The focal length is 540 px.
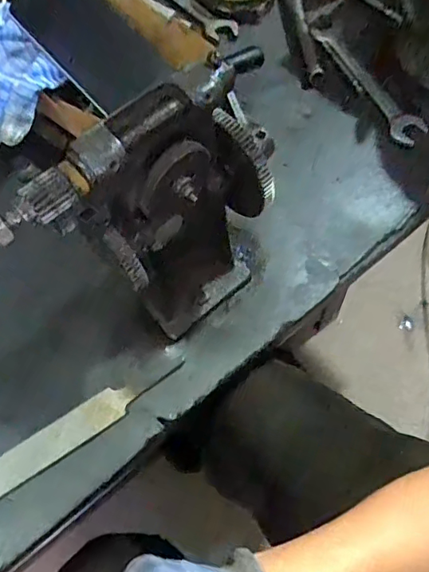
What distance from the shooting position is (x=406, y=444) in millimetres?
438

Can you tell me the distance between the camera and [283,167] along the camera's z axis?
47.5 centimetres

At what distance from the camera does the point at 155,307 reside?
40.3 centimetres

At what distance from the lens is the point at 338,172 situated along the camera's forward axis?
18.71 inches

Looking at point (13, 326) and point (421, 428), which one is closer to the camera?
point (13, 326)

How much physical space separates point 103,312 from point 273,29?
0.346 meters

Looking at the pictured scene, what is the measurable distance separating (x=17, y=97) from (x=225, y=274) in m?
0.228

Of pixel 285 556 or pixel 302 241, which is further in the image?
pixel 302 241

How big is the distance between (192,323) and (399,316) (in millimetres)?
722

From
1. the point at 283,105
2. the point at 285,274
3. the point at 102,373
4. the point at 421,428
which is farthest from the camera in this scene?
the point at 421,428

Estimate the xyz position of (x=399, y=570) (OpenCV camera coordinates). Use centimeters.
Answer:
(11.7, 17.9, 33.0)

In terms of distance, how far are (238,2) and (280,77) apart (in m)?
0.100

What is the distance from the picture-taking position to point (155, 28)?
0.508 meters

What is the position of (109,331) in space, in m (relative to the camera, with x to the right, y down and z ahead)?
(-0.078, 0.034, 0.402)

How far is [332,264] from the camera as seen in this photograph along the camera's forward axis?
44.1cm

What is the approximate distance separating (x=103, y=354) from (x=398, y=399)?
717mm

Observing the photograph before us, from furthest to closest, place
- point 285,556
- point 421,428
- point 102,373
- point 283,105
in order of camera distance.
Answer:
1. point 421,428
2. point 283,105
3. point 102,373
4. point 285,556

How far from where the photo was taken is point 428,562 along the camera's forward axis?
13.23 inches

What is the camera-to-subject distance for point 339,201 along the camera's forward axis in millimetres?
467

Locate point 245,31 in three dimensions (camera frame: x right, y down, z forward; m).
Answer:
(0.032, -0.261, 0.559)

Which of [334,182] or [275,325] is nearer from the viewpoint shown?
[275,325]

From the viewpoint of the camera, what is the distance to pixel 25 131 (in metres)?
0.453

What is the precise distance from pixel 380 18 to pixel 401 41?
3.2 cm
